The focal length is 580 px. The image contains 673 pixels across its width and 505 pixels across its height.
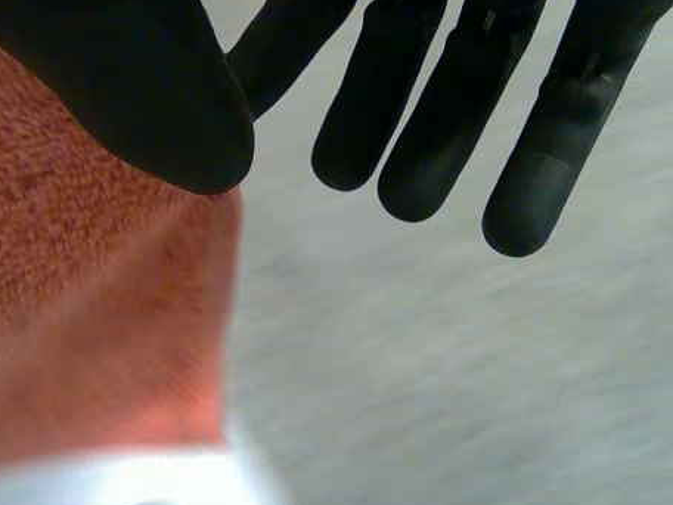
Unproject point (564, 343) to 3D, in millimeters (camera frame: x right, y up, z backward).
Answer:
(233, -93, -594)

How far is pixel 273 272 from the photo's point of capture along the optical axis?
0.62 metres

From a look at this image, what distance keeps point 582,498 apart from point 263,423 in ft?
1.16

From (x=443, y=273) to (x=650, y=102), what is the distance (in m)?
0.25

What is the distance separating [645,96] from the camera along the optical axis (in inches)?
21.19

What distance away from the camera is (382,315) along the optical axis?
0.62 m

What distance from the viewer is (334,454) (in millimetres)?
656

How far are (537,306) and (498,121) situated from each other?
19.0cm

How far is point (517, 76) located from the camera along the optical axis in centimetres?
55.0

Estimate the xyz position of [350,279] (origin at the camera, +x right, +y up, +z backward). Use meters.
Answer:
(0.015, -0.028, -0.614)

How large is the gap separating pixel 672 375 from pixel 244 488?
1.528 ft

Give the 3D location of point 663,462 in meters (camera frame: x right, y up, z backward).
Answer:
(0.340, -0.219, -0.604)

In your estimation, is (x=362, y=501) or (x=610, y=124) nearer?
(x=610, y=124)

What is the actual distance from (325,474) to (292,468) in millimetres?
38

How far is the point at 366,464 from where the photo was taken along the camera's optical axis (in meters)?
0.65

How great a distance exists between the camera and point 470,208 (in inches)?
22.88

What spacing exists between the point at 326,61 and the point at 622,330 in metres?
0.40

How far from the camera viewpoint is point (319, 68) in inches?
22.64

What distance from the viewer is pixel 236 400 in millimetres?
660
